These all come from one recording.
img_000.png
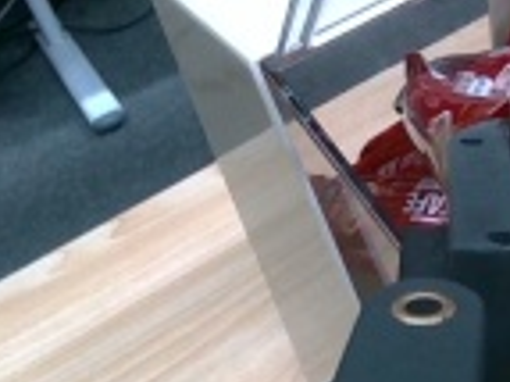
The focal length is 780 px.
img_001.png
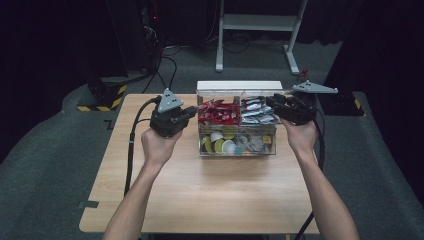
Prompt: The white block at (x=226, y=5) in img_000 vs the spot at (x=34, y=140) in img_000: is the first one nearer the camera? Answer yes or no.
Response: Yes

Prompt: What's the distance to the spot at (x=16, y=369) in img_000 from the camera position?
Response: The depth is 46.1 cm.

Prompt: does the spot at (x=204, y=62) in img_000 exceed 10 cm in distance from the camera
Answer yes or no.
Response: Yes

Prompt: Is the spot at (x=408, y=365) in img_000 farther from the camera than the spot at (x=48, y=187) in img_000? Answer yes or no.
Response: No

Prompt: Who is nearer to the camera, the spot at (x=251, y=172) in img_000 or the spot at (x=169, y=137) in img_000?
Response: Looks like the spot at (x=251, y=172) in img_000.

